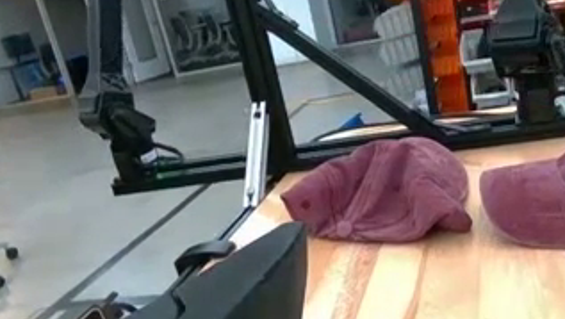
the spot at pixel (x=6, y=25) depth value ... 5.99 m
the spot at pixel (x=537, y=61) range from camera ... 0.69 m
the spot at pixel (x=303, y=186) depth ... 0.63 m
